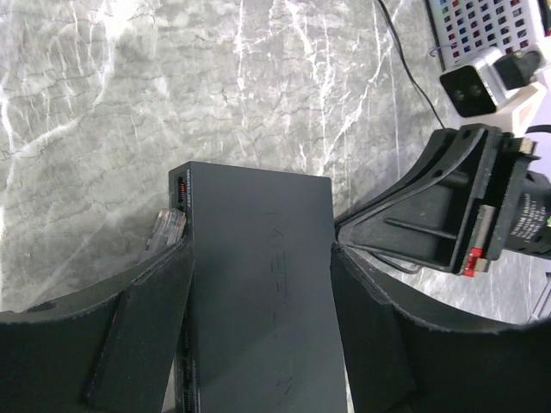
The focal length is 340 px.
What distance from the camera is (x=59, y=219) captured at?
14.3 cm

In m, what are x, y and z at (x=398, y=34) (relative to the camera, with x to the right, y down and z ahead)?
(0.132, -0.186, 0.357)

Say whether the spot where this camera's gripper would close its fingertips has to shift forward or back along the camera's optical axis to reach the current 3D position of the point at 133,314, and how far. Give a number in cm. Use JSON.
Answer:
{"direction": "back", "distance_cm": 6.1}

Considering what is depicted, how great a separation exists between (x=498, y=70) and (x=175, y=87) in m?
0.215

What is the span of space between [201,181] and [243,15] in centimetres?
13.3

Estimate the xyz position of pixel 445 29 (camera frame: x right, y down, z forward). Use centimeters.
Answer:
(20.4, -21.3, 39.7)

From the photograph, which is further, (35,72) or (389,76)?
(389,76)

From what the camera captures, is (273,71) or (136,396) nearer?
(136,396)

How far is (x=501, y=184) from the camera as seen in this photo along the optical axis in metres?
0.217

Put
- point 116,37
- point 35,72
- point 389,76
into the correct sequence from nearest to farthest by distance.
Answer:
1. point 35,72
2. point 116,37
3. point 389,76

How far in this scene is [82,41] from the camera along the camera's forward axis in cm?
15.7

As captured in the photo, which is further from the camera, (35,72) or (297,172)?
(297,172)

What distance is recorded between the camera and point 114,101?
16.3 centimetres

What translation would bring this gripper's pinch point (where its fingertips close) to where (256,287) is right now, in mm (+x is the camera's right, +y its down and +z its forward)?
(-3, 22, 22)

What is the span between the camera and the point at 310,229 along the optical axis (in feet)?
0.661

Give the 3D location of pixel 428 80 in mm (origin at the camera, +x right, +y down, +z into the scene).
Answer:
(180, -150, 390)

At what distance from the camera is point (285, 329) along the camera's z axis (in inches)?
7.12

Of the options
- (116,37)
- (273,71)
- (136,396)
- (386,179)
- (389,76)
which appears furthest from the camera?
(389,76)

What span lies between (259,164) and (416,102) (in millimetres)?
238

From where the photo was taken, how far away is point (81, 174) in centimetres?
15.0

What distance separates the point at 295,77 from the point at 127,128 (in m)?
0.133

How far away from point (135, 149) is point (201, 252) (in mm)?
63

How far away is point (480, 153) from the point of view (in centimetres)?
21.6

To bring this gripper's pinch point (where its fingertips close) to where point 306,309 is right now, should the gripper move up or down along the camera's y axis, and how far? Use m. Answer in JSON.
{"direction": "down", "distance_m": 0.040}

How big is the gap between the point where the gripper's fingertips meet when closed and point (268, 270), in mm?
32

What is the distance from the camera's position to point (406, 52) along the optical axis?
364mm

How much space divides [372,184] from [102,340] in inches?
10.11
